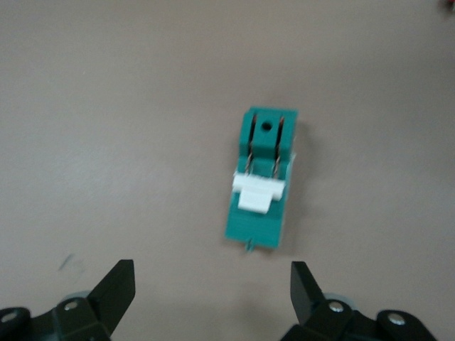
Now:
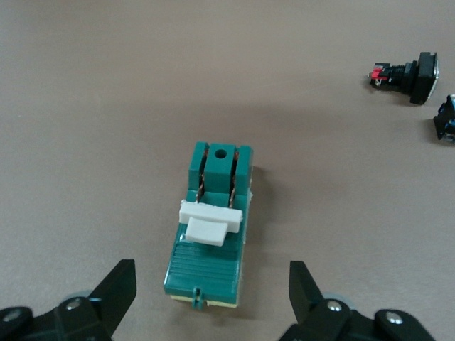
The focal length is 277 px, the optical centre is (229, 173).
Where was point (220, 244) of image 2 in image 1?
[266, 212]
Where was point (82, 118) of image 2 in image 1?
[138, 72]
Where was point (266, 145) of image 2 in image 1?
[313, 96]
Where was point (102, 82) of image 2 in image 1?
[147, 24]
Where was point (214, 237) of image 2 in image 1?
[261, 206]
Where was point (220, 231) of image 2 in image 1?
[266, 201]
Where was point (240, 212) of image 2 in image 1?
[282, 183]
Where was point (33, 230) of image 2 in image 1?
[122, 181]
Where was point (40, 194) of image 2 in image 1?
[120, 150]
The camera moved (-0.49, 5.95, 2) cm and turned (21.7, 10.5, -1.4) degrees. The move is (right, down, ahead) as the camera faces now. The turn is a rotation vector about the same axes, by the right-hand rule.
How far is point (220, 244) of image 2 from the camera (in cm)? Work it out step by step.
Same point in image 1: (266, 212)
Lens distortion: small
Without the rotation = (266, 212) rotated by (-21.7, -10.5, 1.4) degrees = (213, 331)
Parallax in y = 331 - 244 = 87 px
Pixels from centre = 331 - 173 = 158 px
Depth = (focal length * move down - pixels from centre * move ahead) / parallax = (277 * 5.95 - 158 * 2) / 87 = (1648.15 - 316) / 87 = 1332.15 / 87 = 15.3 cm
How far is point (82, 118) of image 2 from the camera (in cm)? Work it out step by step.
Same point in image 1: (138, 72)
Lens distortion: small
Without the rotation = (138, 72) rotated by (-21.7, -10.5, 1.4) degrees = (87, 175)
Parallax in y = 175 - 118 = 57 px
Pixels from centre = 175 - 173 = 2 px
Depth = (focal length * move down - pixels from centre * move ahead) / parallax = (277 * 5.95 - 2 * 2) / 57 = (1648.15 - 4) / 57 = 1644.15 / 57 = 28.8 cm
